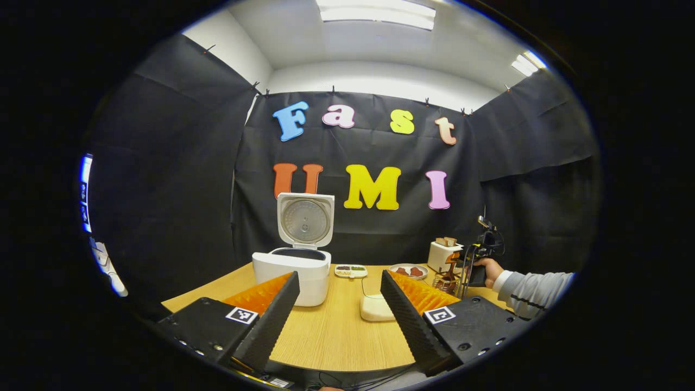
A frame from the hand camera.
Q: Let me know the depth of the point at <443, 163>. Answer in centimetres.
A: ~98.5 centimetres
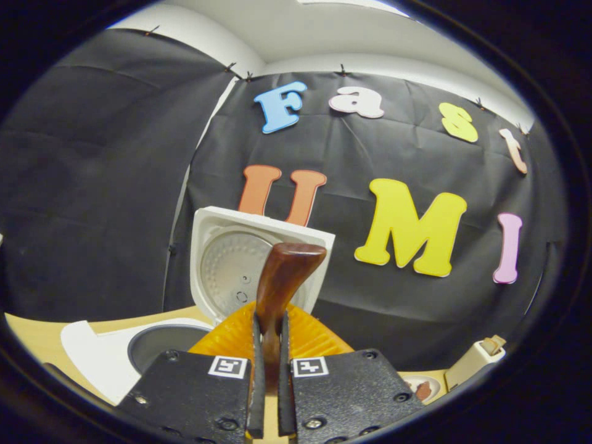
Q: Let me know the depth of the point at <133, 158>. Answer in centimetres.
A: ~49.4 centimetres
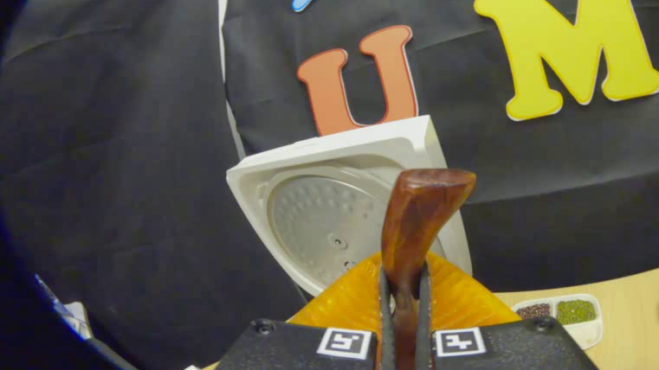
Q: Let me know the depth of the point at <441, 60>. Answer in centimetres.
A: ~45.3 centimetres
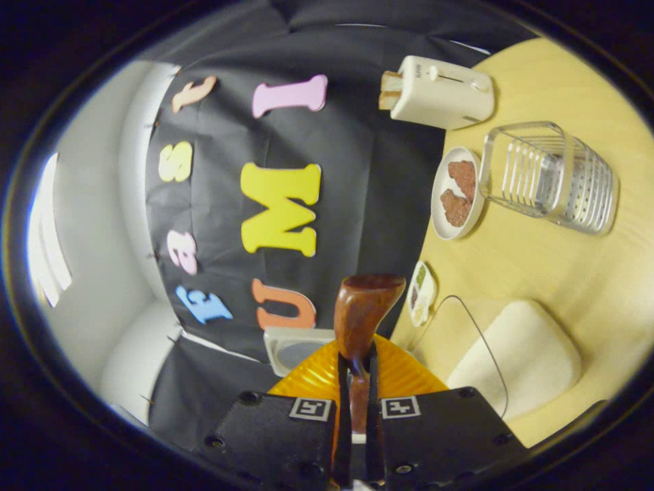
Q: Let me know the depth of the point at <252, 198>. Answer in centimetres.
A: ~75.0 centimetres
